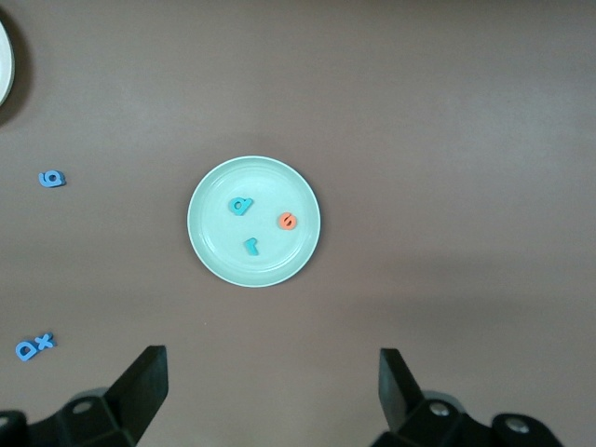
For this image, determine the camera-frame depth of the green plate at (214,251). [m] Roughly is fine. 0.56 meters
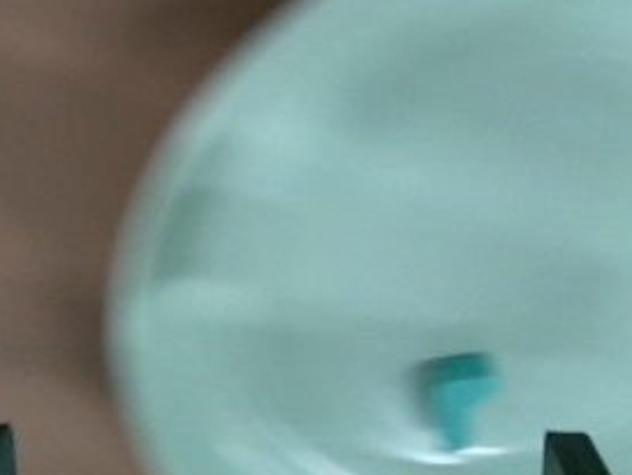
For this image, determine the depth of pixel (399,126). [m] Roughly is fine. 0.19 meters
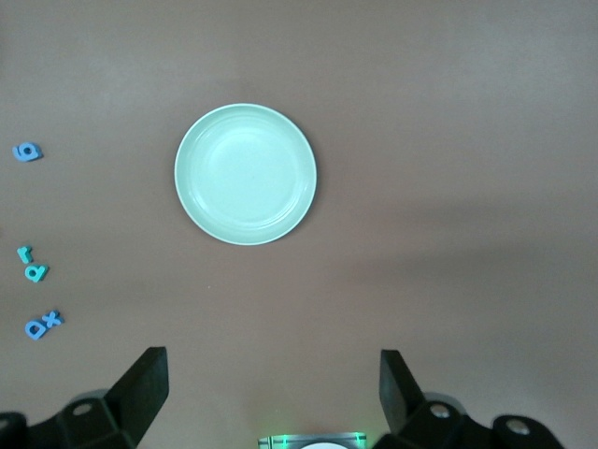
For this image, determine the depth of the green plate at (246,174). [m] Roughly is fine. 0.53 meters
